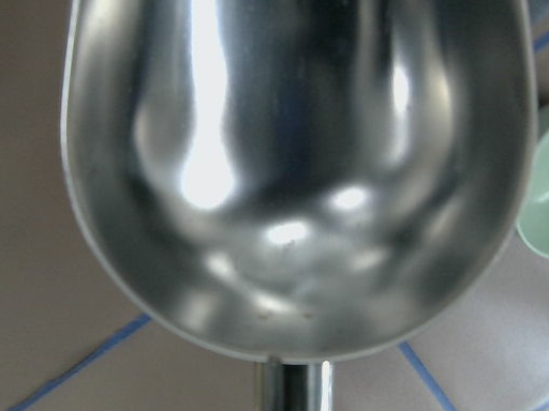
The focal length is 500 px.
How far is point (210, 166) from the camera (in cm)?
14.6
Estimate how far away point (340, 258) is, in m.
0.137
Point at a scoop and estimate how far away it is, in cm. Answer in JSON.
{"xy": [298, 134], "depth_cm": 14.5}
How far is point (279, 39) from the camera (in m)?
0.147
